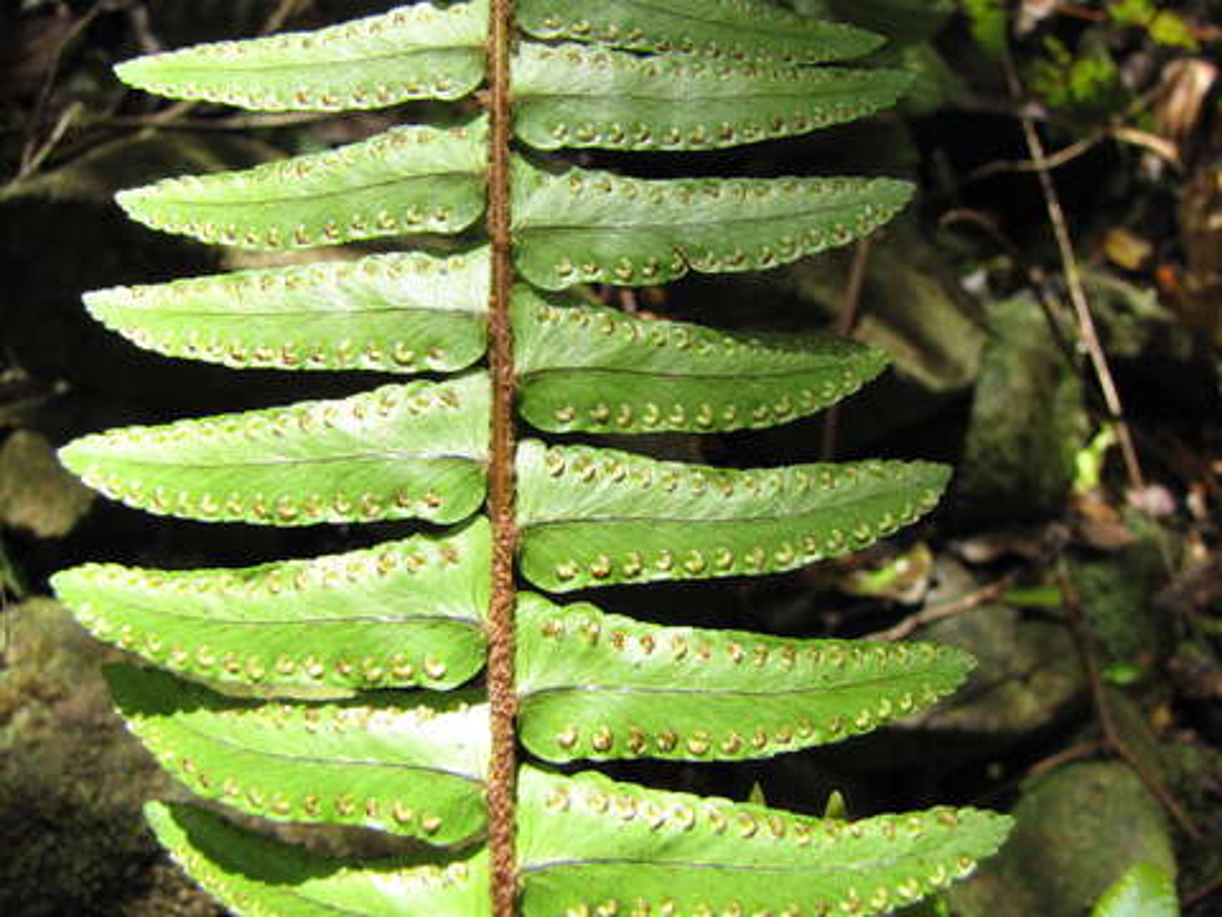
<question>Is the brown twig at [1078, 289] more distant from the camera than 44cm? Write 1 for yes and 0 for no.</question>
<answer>0</answer>
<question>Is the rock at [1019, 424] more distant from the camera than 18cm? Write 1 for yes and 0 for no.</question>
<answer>1</answer>
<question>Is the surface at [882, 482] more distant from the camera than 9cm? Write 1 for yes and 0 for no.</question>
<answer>1</answer>
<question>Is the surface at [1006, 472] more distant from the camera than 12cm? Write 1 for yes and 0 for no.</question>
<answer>1</answer>
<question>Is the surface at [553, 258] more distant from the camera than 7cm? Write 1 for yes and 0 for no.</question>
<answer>1</answer>
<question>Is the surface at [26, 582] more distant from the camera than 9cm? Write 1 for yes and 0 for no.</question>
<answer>1</answer>
